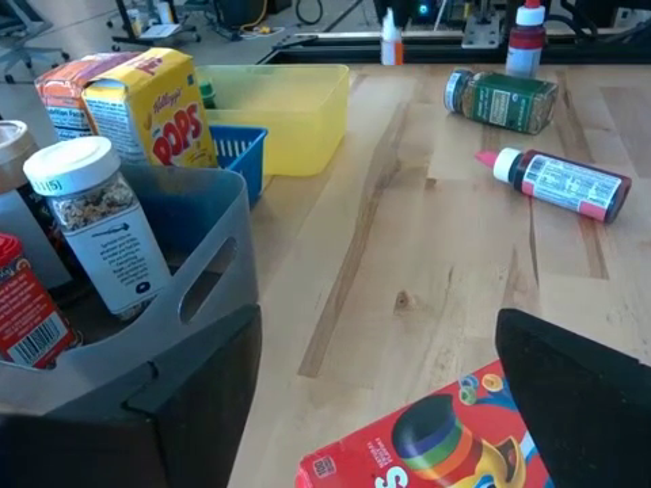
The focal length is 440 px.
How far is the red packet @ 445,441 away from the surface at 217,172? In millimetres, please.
192 mm.
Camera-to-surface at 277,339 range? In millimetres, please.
267 mm.
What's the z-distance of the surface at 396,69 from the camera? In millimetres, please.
631 mm.
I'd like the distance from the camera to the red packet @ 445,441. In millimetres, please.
165 mm.
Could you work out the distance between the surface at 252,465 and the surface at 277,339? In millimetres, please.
76 mm.
